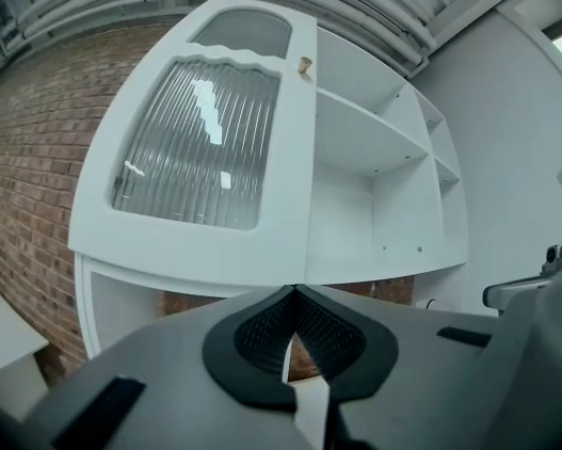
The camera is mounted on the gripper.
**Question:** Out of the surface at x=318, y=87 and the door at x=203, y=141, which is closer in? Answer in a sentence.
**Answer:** The nearer one is the door at x=203, y=141.

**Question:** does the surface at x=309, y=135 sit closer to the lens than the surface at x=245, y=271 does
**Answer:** No.

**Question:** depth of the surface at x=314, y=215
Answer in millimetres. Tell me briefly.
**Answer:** Looks like 476 mm.

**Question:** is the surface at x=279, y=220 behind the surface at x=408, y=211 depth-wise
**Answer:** No.

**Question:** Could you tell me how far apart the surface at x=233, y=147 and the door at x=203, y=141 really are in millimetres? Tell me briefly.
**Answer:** approx 38 mm

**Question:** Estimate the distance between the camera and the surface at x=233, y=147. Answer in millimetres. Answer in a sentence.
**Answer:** It's roughly 177 mm from the lens.

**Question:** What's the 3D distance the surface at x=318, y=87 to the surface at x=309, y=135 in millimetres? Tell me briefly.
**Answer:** Around 135 mm.

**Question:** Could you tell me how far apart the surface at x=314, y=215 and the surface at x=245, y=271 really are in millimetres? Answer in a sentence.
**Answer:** I get 346 mm.

